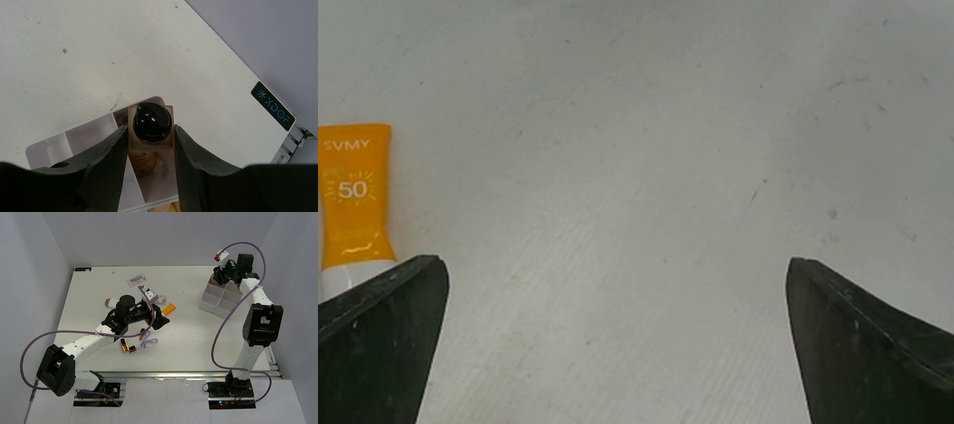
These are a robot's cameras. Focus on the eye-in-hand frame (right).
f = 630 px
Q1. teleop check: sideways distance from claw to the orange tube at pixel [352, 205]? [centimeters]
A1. Measured sideways from the fingers, the position of the orange tube at pixel [352, 205] is 14.1cm to the left.

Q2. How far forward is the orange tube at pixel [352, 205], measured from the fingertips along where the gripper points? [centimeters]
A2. In the pointing direction, the distance still to close between the jaws and the orange tube at pixel [352, 205] is 11.8cm.

